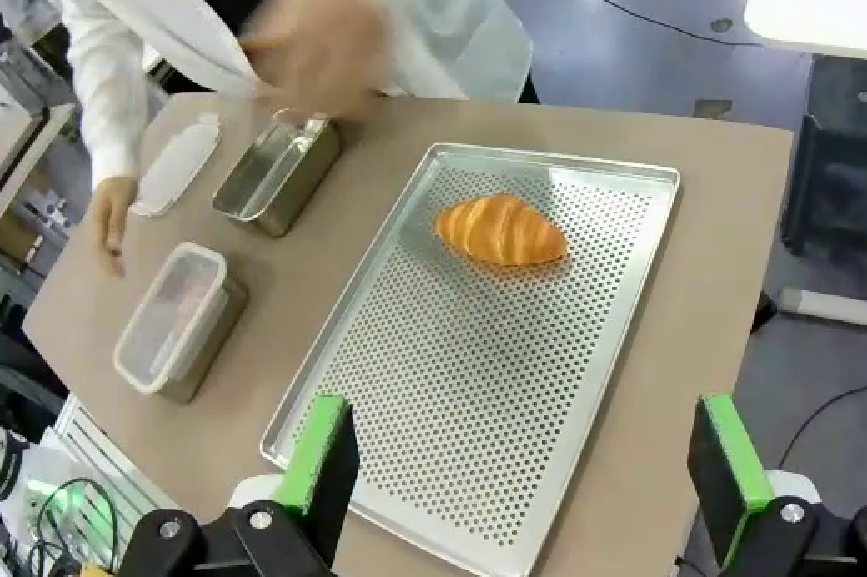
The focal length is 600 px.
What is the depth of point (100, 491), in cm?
75.2
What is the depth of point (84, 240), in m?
0.936
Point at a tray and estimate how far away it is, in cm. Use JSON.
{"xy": [474, 407], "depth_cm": 51.5}
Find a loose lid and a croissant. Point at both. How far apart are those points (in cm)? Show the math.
Loose lid: at (177, 165), depth: about 92.8 cm
Croissant: at (501, 232), depth: about 56.3 cm
Gap in the image plane: about 59.3 cm
Depth gap = 92.8 - 56.3 = 36.5 cm
Straight-line distance = sqrt(gap in the image plane^2 + depth gap^2) = sqrt(59.3^2 + 36.5^2) = 69.6 cm
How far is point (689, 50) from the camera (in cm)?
196.3
